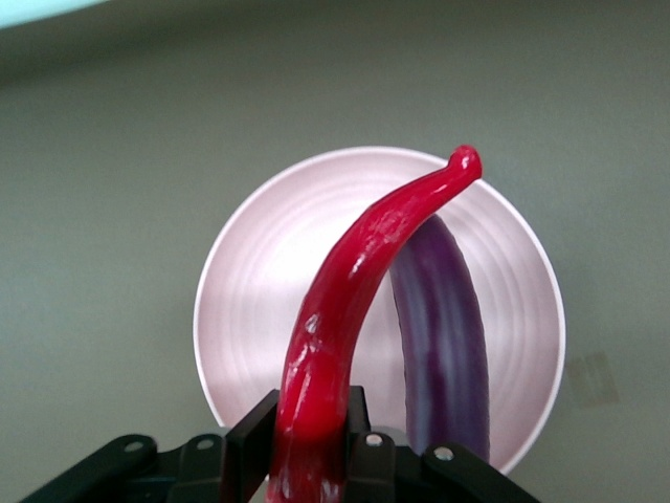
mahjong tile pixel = Not in the image
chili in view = Yes
